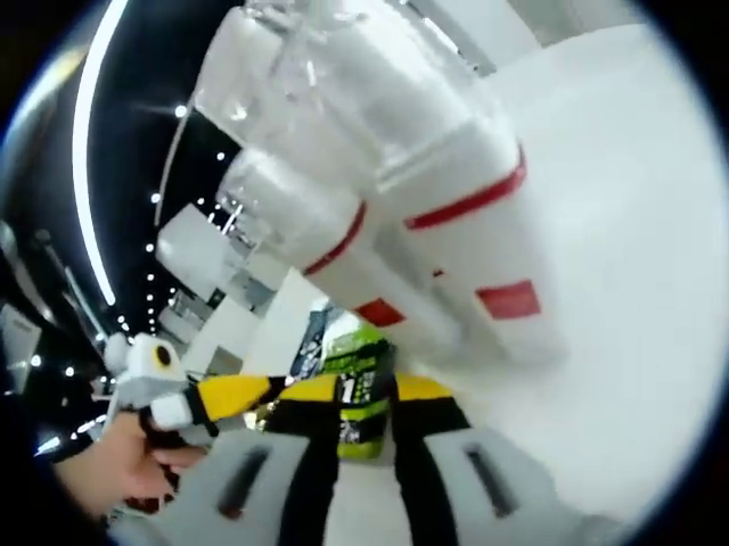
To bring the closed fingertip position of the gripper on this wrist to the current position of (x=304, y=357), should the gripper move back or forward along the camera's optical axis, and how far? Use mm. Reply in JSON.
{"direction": "forward", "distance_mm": 65}

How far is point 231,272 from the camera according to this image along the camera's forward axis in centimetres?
369.5

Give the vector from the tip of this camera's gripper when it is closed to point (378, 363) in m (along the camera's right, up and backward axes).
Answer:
(-0.004, -0.001, -0.009)

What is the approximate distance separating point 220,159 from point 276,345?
5.01 m

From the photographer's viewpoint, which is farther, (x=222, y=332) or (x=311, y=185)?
(x=222, y=332)

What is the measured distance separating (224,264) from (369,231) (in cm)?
437.1

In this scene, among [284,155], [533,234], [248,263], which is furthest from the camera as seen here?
[248,263]

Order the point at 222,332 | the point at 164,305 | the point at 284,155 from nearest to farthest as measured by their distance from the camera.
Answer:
the point at 284,155 < the point at 222,332 < the point at 164,305

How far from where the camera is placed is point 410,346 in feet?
0.34

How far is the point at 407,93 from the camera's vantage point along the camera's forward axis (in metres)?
0.03

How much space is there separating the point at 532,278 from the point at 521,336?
2.8 cm

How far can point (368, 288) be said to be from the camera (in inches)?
3.17

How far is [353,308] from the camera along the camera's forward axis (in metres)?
0.09

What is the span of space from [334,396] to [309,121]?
0.338 ft

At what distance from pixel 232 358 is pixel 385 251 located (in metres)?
1.93

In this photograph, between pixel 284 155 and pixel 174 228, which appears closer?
pixel 284 155

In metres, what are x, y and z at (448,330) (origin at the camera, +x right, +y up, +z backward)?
(0.035, -0.026, -0.096)

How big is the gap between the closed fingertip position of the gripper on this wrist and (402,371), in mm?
10

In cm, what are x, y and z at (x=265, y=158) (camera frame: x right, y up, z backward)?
(-3.3, 3.7, -6.8)

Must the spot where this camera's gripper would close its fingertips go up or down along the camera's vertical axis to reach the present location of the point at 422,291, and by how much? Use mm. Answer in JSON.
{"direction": "up", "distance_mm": 47}

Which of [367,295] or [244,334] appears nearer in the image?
[367,295]

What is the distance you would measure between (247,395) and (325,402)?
70 mm

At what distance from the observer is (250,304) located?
12.514 feet

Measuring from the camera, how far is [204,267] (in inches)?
137.35

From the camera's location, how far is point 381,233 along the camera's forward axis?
7.5cm

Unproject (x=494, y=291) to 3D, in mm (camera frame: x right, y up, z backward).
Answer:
(32, -5, -52)

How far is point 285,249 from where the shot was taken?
7.6cm
